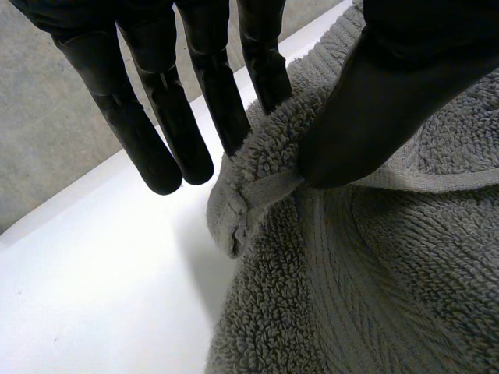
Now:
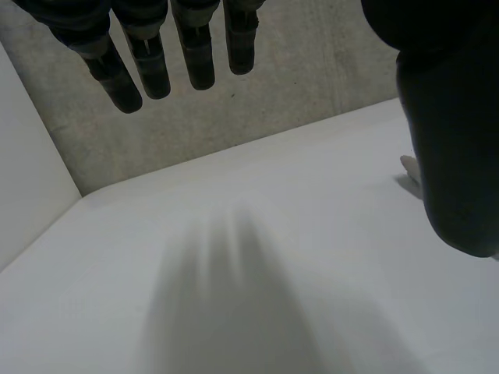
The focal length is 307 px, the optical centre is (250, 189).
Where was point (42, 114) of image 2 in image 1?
out of view
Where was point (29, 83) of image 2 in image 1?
out of view
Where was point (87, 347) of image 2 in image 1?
out of view
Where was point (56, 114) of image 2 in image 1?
out of view
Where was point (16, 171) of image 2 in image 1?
out of view
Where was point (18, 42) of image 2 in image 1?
out of view
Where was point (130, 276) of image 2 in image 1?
[55, 361]
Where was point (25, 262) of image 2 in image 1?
out of view
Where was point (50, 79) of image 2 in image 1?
out of view
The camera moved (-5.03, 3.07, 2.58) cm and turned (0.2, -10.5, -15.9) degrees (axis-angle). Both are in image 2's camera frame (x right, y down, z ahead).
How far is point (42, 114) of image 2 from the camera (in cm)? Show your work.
In image 1: out of view, so can't triangulate
Depth ≈ 57.5 cm
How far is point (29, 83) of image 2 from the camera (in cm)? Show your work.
In image 1: out of view, so can't triangulate
Depth ≈ 55.5 cm
